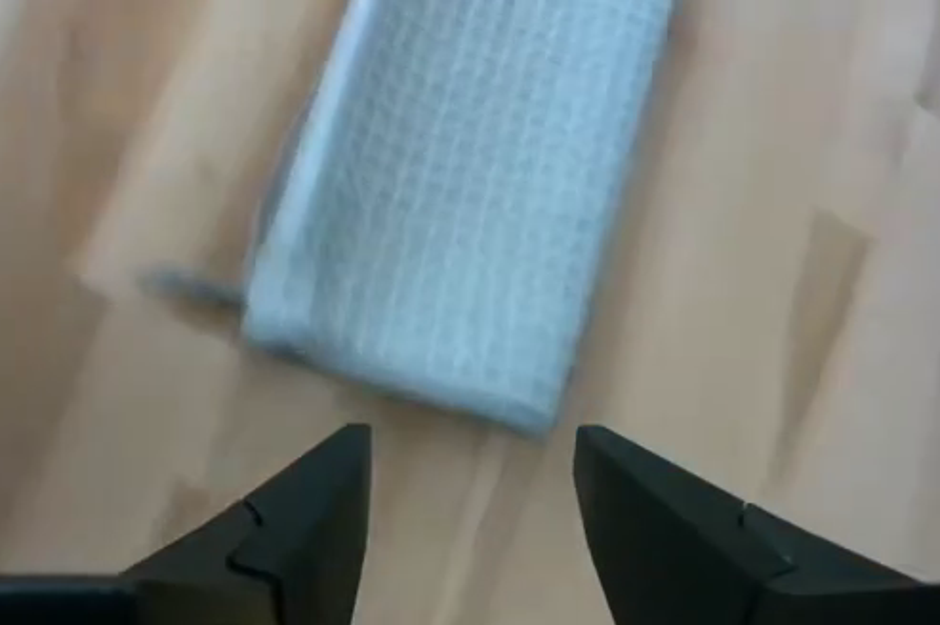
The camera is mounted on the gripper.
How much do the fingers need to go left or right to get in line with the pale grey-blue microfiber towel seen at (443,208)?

Left by 5 millimeters

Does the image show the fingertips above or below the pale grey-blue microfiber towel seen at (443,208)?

Below

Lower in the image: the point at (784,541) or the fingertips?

The point at (784,541)

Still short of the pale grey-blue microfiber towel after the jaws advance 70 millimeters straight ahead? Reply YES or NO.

YES

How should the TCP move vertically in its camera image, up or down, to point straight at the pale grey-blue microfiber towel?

Up

